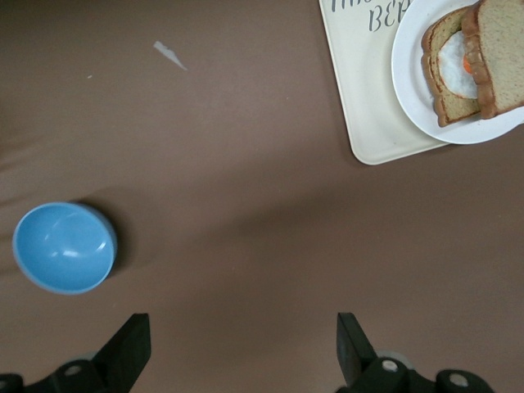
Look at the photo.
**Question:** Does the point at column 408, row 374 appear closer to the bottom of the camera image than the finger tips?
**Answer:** yes

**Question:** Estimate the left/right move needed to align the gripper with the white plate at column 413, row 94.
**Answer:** 22.4 cm right

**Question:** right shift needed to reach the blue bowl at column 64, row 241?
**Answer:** no

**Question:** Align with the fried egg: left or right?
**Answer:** right

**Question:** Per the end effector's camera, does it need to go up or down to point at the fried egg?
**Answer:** up

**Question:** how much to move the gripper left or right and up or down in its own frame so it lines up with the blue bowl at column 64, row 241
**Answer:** 29.1 cm left, 2.7 cm down

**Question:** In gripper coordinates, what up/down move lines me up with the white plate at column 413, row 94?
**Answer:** 18.8 cm up

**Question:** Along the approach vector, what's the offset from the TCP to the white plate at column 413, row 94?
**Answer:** 30.5 cm

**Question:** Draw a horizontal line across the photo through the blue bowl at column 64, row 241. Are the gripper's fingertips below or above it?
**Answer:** below

